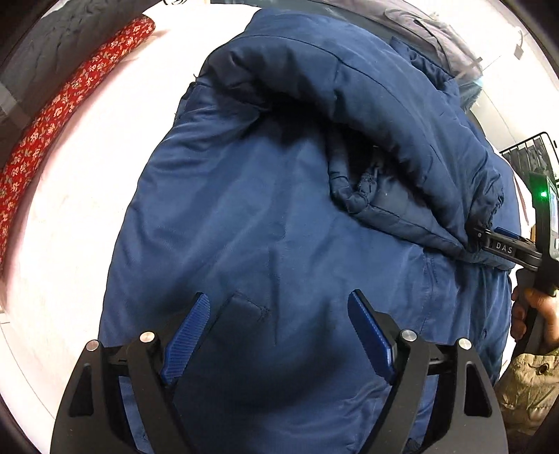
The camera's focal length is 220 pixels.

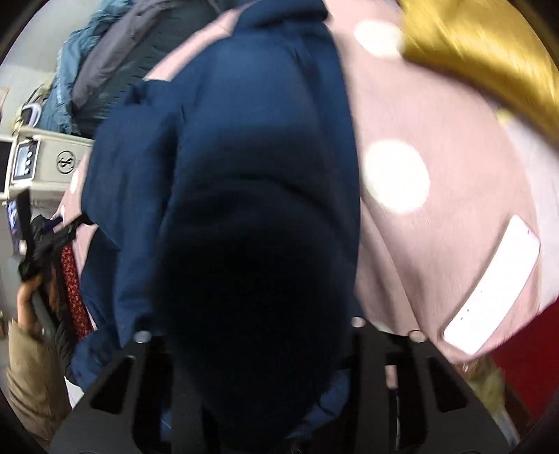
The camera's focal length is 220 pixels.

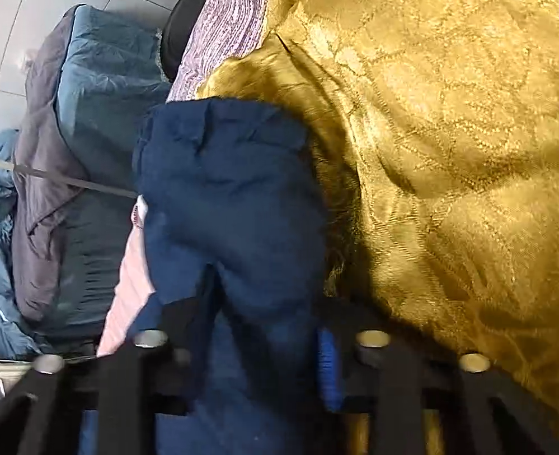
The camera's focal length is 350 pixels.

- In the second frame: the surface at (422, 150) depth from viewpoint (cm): 17.1
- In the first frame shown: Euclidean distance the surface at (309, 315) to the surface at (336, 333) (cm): 3.1
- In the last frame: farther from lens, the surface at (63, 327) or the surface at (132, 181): surface at (63, 327)
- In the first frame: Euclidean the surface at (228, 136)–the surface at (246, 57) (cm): 6.7
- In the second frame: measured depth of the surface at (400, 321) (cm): 18.1
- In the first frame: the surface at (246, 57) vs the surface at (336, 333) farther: surface at (336, 333)
